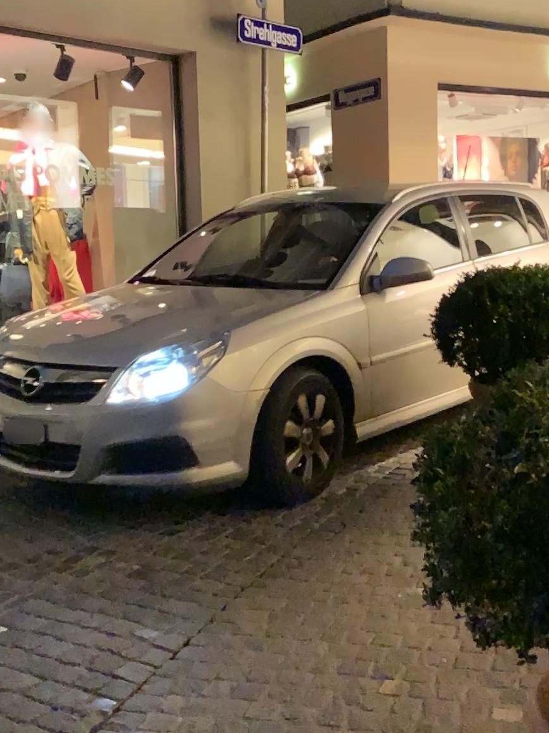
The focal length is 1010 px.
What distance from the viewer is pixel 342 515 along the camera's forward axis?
171 inches

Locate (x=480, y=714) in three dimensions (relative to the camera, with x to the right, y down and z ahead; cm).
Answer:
(52, 89, 259)

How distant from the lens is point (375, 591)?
347cm

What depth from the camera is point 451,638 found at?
3047 mm

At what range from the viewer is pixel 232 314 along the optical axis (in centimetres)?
456

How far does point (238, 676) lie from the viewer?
9.49 feet

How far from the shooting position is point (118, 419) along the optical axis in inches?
166

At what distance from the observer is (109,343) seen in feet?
14.6

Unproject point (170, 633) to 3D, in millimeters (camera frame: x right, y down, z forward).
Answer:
(-322, 832, 3199)

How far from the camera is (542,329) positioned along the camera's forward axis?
4274mm

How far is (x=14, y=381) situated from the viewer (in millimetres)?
4594

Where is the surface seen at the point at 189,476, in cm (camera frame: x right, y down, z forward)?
(-35, 46, 423)

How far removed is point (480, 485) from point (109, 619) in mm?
2055
